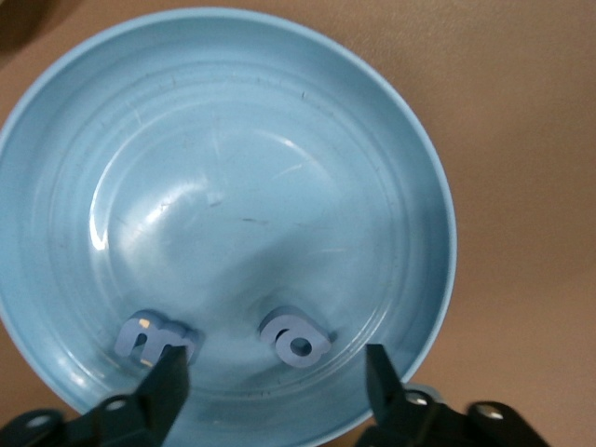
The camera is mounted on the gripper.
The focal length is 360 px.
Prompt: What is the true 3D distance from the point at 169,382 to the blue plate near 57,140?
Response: My estimate is 0.111 metres.

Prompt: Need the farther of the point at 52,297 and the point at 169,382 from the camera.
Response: The point at 52,297 lies farther out.

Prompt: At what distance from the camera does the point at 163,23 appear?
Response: About 0.131 metres from the camera.

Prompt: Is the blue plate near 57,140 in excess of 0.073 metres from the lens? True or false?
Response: true

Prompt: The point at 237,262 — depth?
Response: Approximately 0.176 metres.

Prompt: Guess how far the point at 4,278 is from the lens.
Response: Somewhere near 0.156 metres.

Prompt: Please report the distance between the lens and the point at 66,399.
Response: Maybe 0.167 metres.

